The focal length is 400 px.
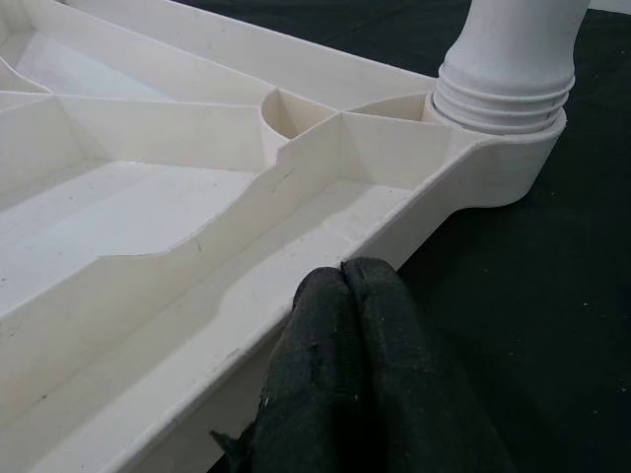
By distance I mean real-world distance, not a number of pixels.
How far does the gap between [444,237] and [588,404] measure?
0.077 m

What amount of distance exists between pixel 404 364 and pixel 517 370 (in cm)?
8.8

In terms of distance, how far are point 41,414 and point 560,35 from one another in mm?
217

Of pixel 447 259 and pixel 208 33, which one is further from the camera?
pixel 208 33

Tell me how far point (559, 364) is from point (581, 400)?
0.012 m

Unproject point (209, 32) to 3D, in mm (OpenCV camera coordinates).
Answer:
(-74, -138, 271)

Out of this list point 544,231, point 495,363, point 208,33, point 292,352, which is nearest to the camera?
point 292,352

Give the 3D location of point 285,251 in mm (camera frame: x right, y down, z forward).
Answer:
(-13, 7, 164)

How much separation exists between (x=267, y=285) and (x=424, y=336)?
0.309 feet

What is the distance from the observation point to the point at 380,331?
0.065 m

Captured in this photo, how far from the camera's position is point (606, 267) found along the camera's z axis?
6.18 inches

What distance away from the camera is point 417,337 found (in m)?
0.064

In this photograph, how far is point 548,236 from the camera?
0.561 feet

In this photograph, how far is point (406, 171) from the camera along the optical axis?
0.608ft

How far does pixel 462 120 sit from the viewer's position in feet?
0.551

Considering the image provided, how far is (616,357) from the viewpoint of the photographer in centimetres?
13.0

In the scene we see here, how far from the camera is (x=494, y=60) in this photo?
15.5 centimetres

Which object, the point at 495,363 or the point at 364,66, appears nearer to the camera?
the point at 495,363

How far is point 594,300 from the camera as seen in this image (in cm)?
14.6

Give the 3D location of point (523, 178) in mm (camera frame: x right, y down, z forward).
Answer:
(90, -25, 176)

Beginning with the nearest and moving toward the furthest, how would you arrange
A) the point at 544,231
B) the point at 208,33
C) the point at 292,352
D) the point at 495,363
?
the point at 292,352 < the point at 495,363 < the point at 544,231 < the point at 208,33

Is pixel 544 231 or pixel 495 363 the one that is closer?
pixel 495 363

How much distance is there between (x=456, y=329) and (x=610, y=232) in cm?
9.1
